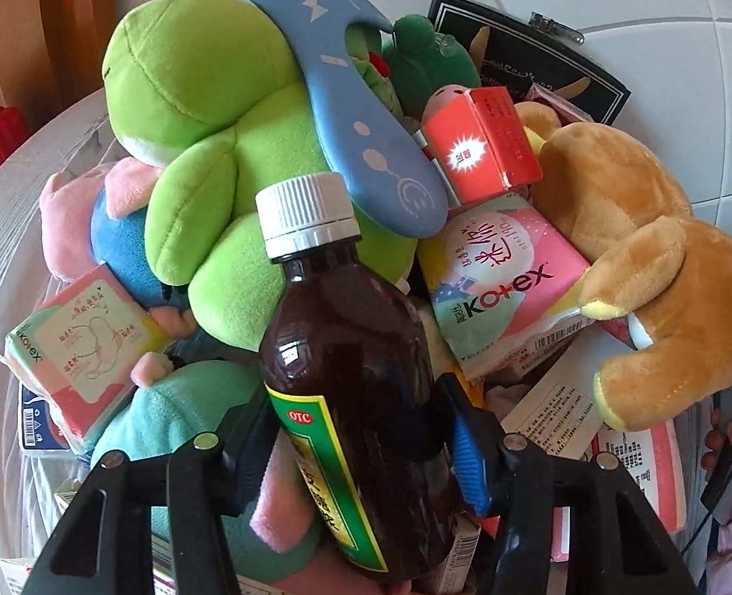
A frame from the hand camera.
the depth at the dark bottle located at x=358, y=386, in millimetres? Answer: Maybe 84 mm.
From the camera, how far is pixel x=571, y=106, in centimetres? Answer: I'd estimate 31.0 cm.
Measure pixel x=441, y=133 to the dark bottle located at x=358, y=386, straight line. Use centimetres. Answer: Roughly 11.1 cm in a straight line.
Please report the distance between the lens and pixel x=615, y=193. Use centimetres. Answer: I'd estimate 11.9 cm.
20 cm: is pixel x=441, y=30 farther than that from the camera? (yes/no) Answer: yes
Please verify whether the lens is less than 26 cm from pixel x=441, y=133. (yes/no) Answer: yes
